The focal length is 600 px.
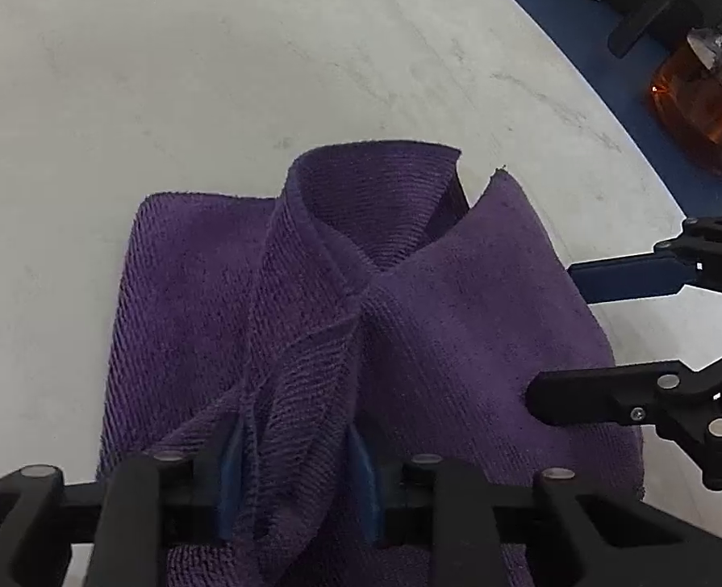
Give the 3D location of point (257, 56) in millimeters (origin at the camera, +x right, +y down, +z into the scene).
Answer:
(-55, -131, 312)

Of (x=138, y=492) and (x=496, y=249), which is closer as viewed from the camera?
(x=138, y=492)

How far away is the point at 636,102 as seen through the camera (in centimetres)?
48.3

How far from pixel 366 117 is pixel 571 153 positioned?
0.504 feet

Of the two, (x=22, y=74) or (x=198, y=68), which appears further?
(x=198, y=68)

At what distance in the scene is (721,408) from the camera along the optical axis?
15.7 cm

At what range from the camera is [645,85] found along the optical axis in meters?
0.52

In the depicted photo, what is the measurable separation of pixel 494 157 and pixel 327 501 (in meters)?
0.25

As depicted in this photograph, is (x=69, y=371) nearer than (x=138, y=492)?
No

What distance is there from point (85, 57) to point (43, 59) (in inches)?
0.89

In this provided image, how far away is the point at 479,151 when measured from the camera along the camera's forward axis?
33.8 cm

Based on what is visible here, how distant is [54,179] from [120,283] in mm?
59

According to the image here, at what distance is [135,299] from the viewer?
196 mm

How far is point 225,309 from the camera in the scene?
0.20 meters

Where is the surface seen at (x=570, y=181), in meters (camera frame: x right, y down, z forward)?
(0.134, -0.070, 0.361)

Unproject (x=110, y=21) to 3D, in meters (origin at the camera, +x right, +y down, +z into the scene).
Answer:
(-0.135, -0.151, 0.288)

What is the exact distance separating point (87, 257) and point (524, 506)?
0.593ft

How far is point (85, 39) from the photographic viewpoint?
273mm

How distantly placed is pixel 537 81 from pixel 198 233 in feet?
1.03

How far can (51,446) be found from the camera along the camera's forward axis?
169 millimetres

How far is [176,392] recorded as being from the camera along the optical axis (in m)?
0.18

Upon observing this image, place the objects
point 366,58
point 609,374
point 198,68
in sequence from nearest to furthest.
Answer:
point 609,374 < point 198,68 < point 366,58

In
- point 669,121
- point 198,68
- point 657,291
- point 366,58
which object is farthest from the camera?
point 669,121
